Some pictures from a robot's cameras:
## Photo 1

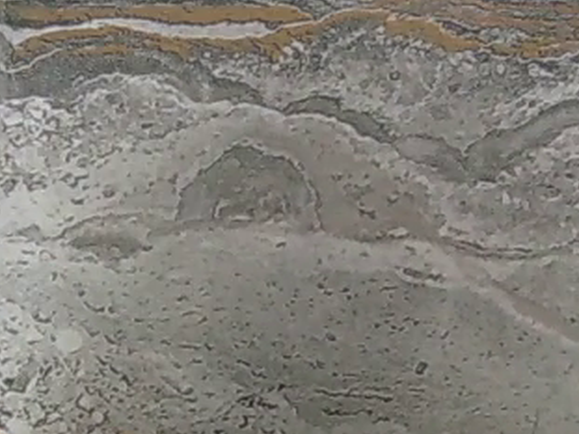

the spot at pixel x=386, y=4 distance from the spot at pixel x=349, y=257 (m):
0.035
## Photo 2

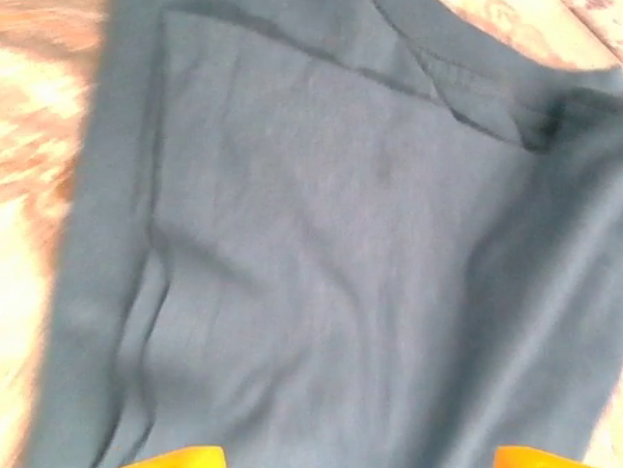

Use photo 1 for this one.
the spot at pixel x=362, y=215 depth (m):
0.098
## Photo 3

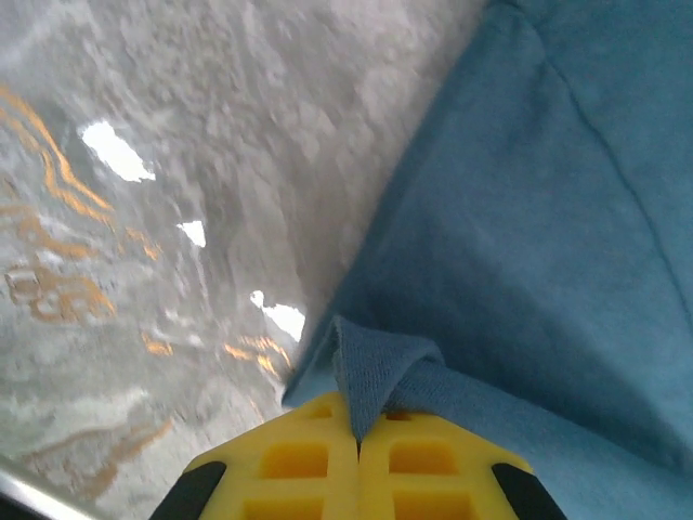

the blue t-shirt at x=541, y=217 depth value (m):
0.108
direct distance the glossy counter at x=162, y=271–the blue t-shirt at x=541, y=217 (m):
0.097
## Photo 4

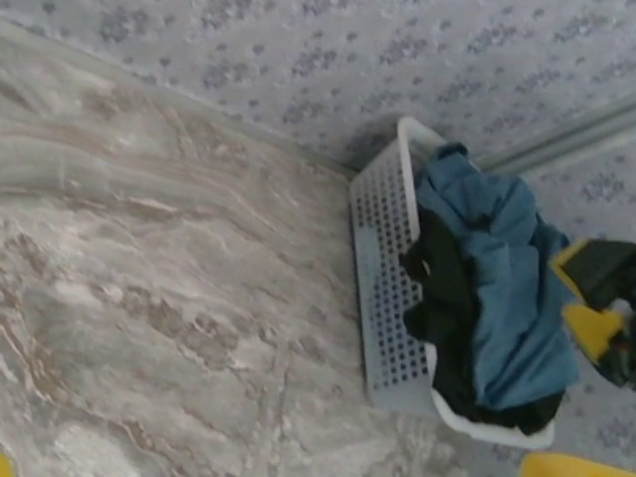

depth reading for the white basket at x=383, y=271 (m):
0.673
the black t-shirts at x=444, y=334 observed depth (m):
0.580
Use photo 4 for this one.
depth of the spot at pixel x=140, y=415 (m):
0.438
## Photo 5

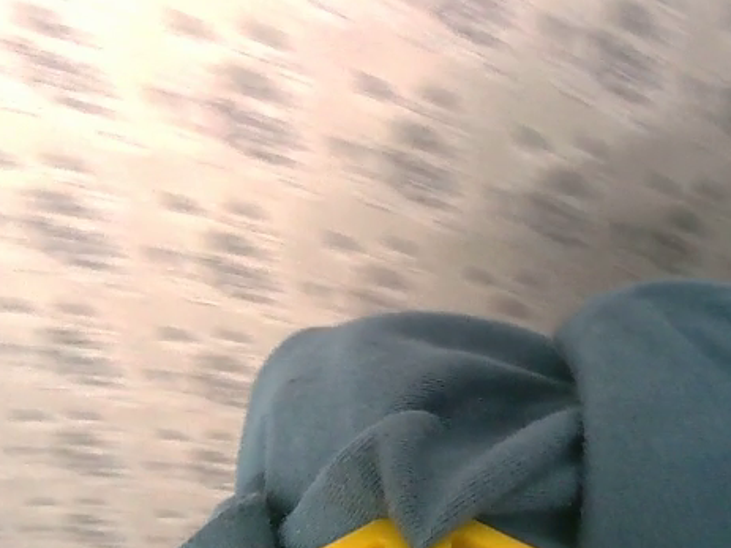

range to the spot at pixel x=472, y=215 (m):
0.345
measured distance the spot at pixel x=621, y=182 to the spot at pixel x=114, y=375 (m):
0.322
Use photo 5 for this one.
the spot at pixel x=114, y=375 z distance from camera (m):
0.386
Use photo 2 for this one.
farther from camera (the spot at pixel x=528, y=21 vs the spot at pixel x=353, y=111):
spot at pixel x=528, y=21
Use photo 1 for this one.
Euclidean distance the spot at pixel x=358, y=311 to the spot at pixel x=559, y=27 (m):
0.048
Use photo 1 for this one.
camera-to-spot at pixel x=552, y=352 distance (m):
0.094
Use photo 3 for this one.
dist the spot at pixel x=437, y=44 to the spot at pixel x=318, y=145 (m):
0.034
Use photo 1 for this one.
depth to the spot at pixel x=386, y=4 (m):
0.102
